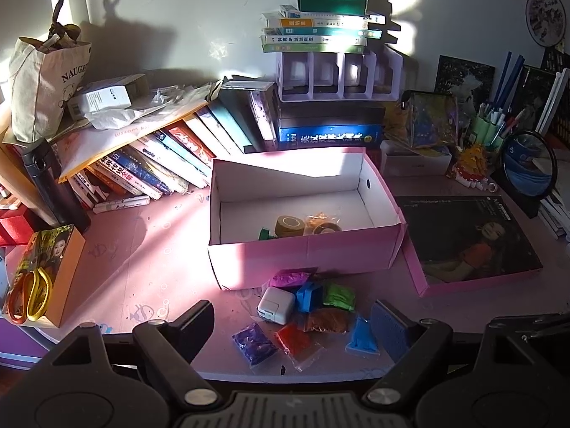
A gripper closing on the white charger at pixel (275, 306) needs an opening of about 2 inches.
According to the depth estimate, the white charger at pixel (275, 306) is 17 inches from the camera.
